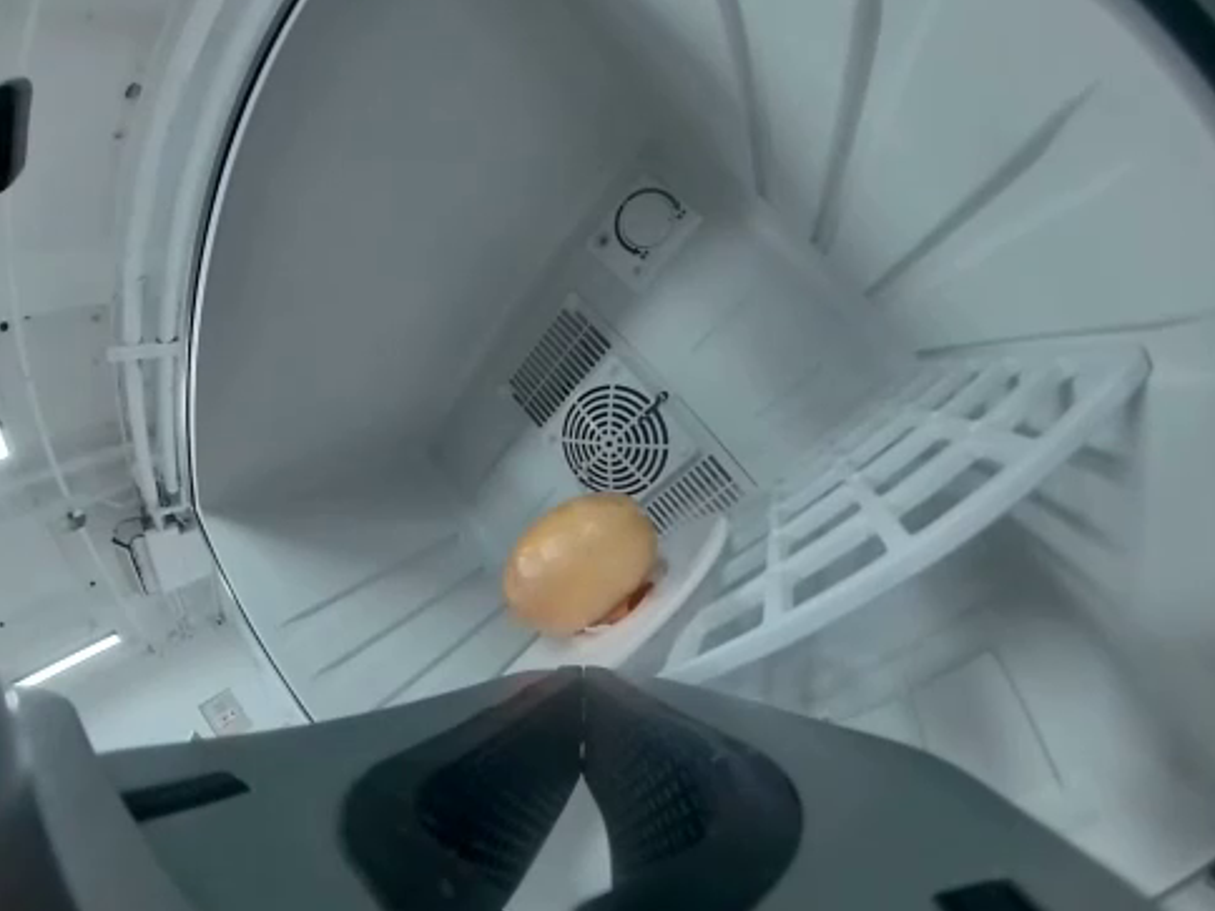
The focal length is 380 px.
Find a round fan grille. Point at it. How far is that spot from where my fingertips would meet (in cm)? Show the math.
Where the fingertips would meet: pixel (565, 659), depth ≈ 10.7 cm
Round fan grille: pixel (616, 437), depth ≈ 26.9 cm
Ahead = object depth - fingertip depth = 26.9 - 10.7 = 16.2 cm
Right of the fingertips ≈ 2.7 cm
Down from the fingertips ≈ -8.4 cm
Straight-line distance = √(ahead² + right² + down²) = √(16.2² + 2.7² + (-8.4)²) = 18.4 cm
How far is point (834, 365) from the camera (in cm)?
19.5
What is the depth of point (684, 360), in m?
0.23
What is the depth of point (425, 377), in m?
0.28
